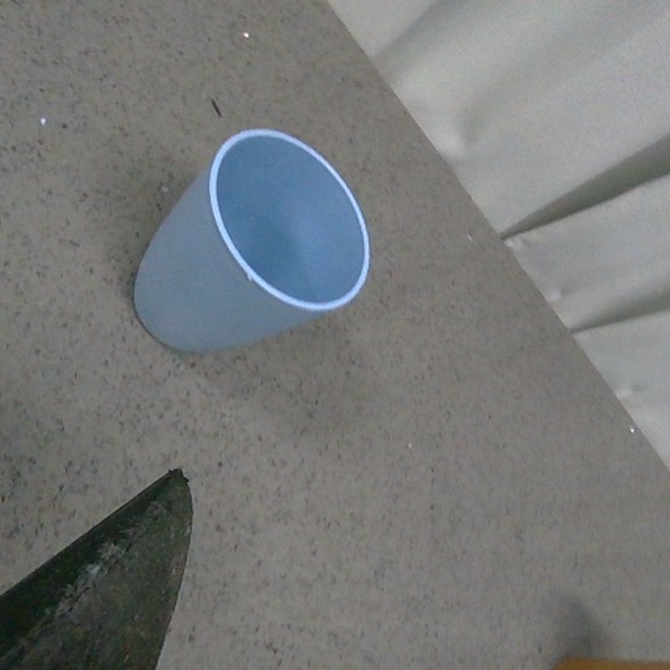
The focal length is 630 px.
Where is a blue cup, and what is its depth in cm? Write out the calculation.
Pixel: (260, 250)
Opposite edges: (184, 350), (331, 167)
Apparent size = sqrt((331 - 184)^2 + (350 - 167)^2) = 235 px
True size: about 11.2 cm
Distance = focal length * true size / apparent size = 630 * 11.2 / 235 = 30.0 cm
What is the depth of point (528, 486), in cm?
51.0
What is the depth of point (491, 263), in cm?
56.5
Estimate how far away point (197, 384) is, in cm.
32.3
